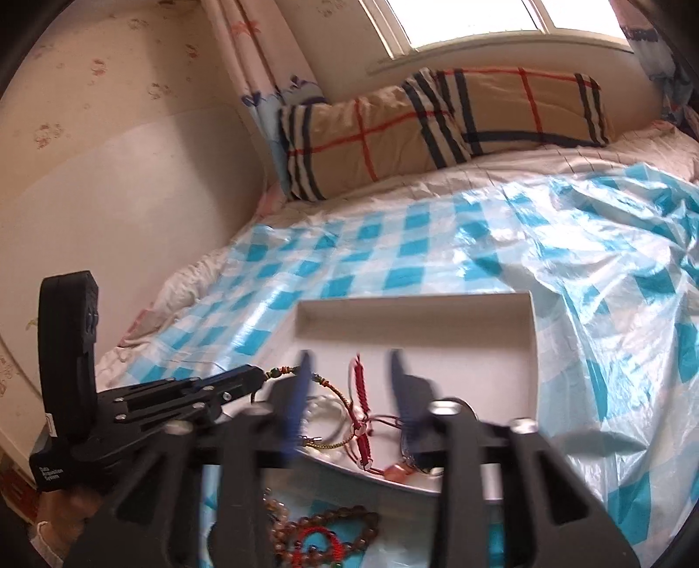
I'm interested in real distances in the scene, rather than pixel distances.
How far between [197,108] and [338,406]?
1283mm

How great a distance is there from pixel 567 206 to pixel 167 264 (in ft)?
3.670

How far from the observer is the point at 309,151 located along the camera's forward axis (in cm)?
83.3

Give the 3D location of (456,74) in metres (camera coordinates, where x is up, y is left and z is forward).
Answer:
(0.701, -0.339, 0.597)

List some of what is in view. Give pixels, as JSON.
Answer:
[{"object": "red cord bracelet", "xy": [361, 385]}]

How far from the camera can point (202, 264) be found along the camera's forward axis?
72.2 centimetres

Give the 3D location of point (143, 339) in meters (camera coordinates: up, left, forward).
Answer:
(-0.116, 0.517, 0.518)

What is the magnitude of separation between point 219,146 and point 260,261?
0.719 meters

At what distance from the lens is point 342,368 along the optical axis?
11.34 inches

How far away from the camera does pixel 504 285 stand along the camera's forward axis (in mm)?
283

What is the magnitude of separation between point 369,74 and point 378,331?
3.230 ft

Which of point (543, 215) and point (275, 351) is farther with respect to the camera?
point (543, 215)

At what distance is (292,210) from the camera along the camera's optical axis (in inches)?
36.77

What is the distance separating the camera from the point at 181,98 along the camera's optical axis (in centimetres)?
75.1

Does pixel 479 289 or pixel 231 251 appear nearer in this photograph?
pixel 479 289

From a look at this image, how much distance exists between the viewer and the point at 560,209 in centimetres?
36.2

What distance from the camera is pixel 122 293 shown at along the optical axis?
61.6 cm

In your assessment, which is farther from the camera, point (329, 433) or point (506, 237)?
point (506, 237)
